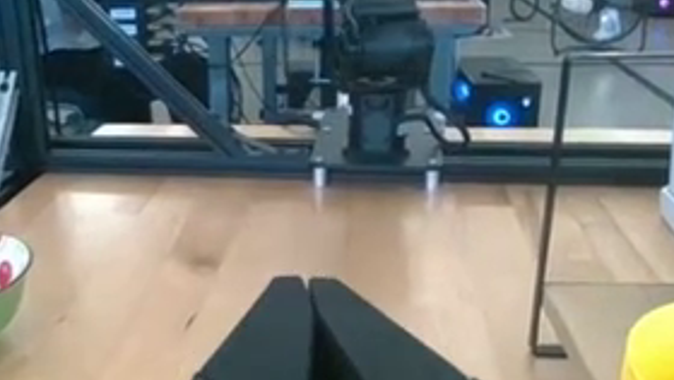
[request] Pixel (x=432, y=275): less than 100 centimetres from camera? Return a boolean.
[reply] True
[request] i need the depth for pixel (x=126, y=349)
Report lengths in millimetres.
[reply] Looks like 534 millimetres.
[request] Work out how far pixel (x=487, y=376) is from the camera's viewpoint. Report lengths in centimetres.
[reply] Depth: 51.2 centimetres.
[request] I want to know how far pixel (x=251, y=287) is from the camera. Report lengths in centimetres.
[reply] 62.9 centimetres.
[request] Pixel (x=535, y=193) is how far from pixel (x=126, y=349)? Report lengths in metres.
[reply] My estimate is 0.461 metres.
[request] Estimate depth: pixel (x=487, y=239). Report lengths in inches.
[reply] Around 28.2 inches.
